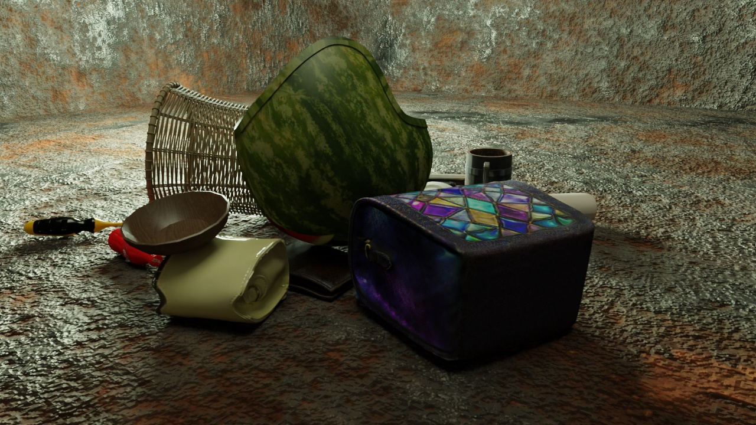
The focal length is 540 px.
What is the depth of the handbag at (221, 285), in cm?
60.4
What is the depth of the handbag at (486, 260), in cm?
58.6
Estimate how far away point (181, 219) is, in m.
0.585
